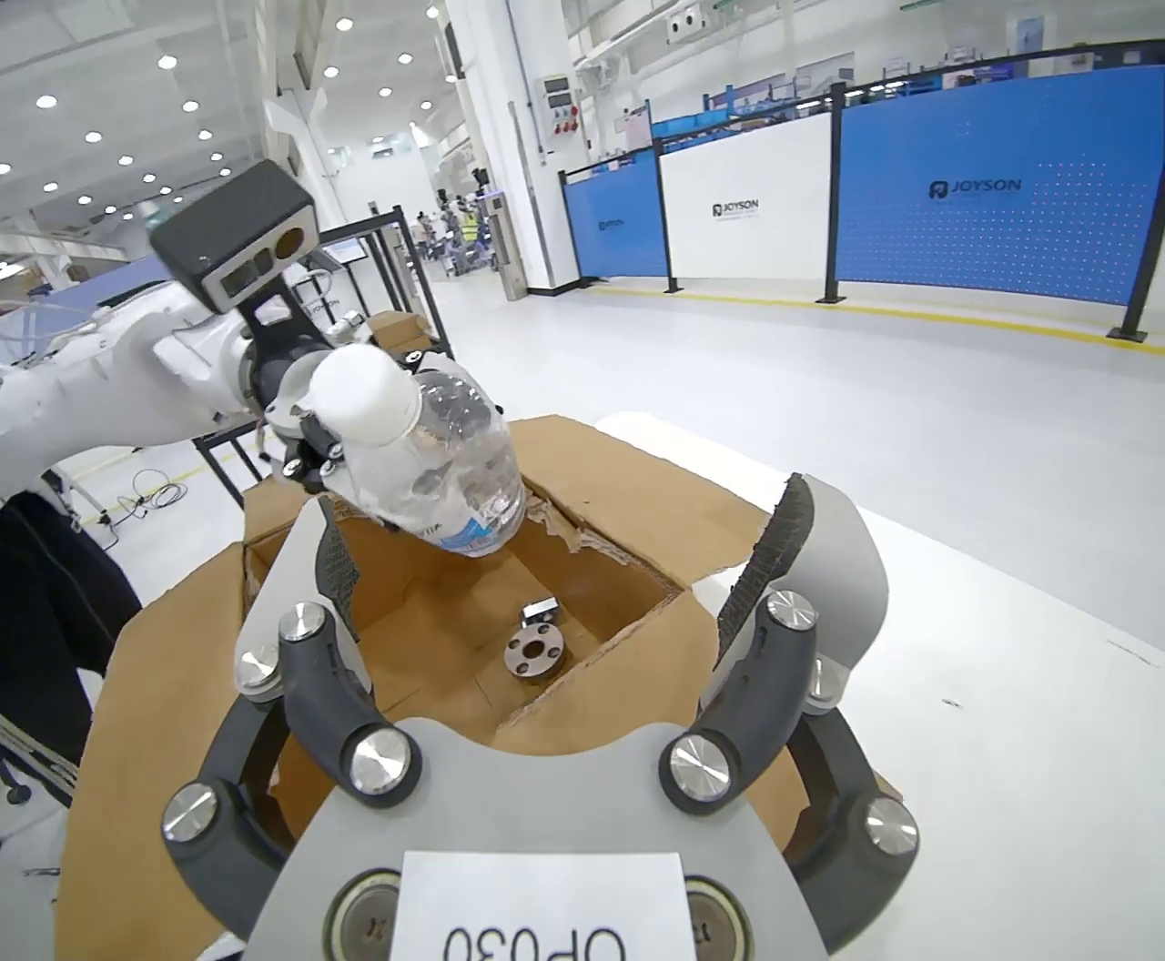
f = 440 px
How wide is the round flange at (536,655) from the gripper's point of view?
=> 55 mm.
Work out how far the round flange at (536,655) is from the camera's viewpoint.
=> 402 mm.
